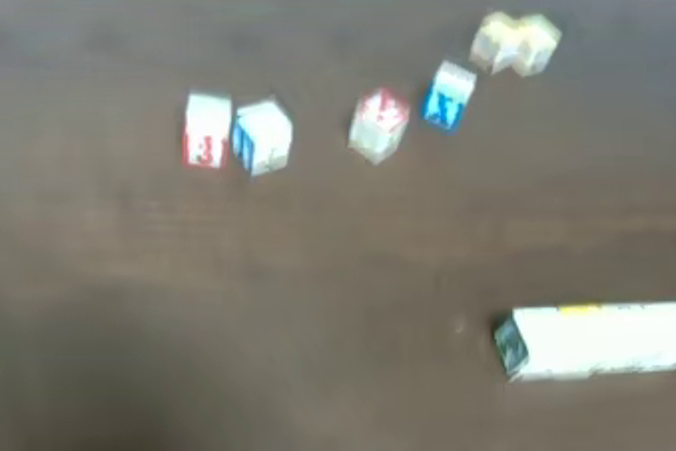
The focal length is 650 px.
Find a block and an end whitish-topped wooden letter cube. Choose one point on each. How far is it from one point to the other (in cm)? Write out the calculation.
Block: pixel (381, 114), depth ≈ 46.5 cm
End whitish-topped wooden letter cube: pixel (262, 124), depth ≈ 43.9 cm
Offset in the image plane ≈ 8.6 cm
Depth offset = 46.5 − 43.9 = 2.6 cm
Straight-line distance = √(offset in the image plane² + depth offset²) = √(8.6² + 2.6²) = 9.0 cm
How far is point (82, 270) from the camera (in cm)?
38.4
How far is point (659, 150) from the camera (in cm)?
54.9
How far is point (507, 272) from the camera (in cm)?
43.8
